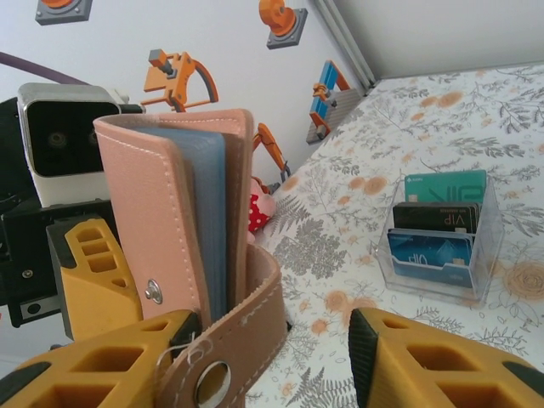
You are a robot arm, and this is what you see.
Between the holder at pixel [460, 284] and the image centre, which has the smaller pixel x-coordinate, the object or the centre?
1) the centre
2) the object

1

Which way should the camera pan to push the card at pixel [452, 186] out of the frame as quickly as possible: right or left?
1) right
2) left

2

If you kept only the pixel columns with index above width / 2, would the card at pixel [452, 186] still be visible?
1) no
2) yes

2

